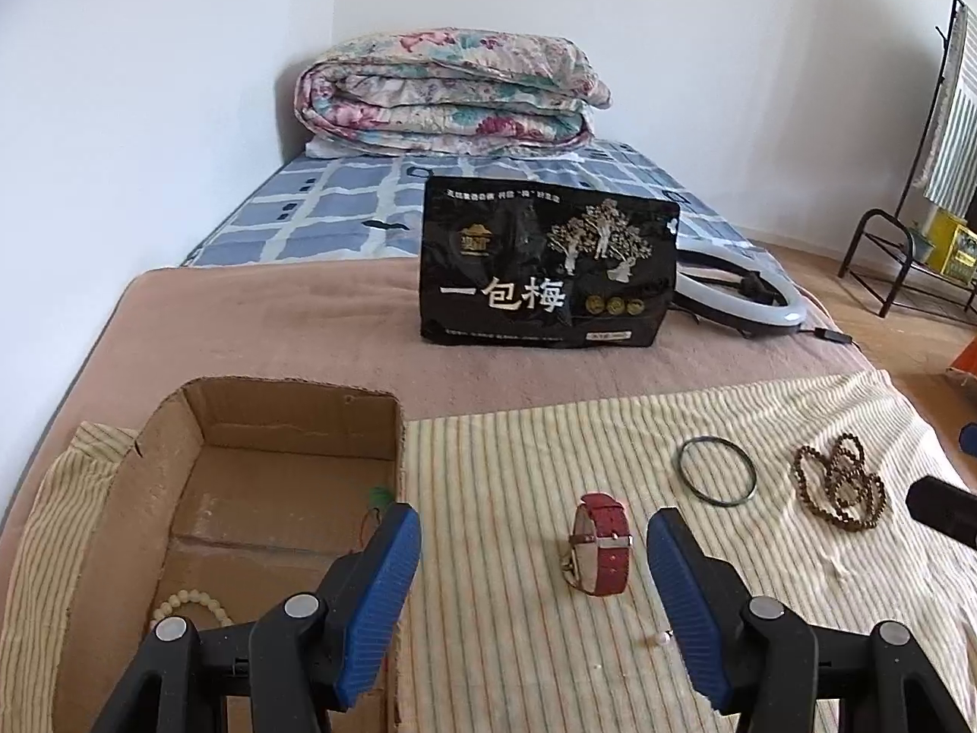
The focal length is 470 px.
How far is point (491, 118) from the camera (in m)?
0.963
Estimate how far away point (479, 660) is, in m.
0.222
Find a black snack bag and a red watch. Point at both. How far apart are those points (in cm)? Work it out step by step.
Black snack bag: at (545, 266), depth: about 40.5 cm
Red watch: at (601, 551), depth: about 23.2 cm
Offset in the image plane: about 19.6 cm
Depth offset = 40.5 - 23.2 = 17.3 cm
Distance = sqrt(offset in the image plane^2 + depth offset^2) = sqrt(19.6^2 + 17.3^2) = 26.1 cm
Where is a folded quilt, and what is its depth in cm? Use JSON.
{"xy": [450, 92], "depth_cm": 89.9}
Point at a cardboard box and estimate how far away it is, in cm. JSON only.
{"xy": [147, 493], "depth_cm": 21.3}
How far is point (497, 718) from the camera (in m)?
0.199
